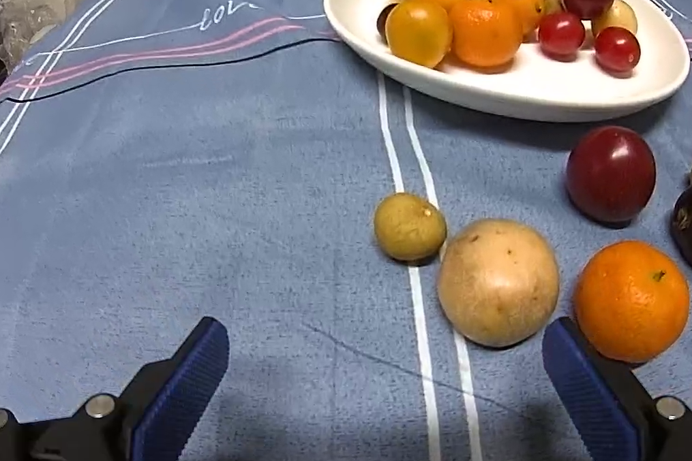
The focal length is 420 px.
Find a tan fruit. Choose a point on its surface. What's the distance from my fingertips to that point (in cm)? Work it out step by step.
Where the fingertips would meet: pixel (383, 313), depth ≈ 13.1 cm
Tan fruit: pixel (410, 227), depth ≈ 15.2 cm
Forward = object depth − fingertip depth = 15.2 − 13.1 = 2.1 cm
Right of the fingertips ≈ 1.0 cm
Down from the fingertips ≈ -2.7 cm
Distance = √(forward² + right² + down²) = √(2.1² + 1.0² + (-2.7)²) = 3.6 cm
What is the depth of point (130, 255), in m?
0.167
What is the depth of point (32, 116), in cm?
24.1
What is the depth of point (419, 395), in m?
0.130
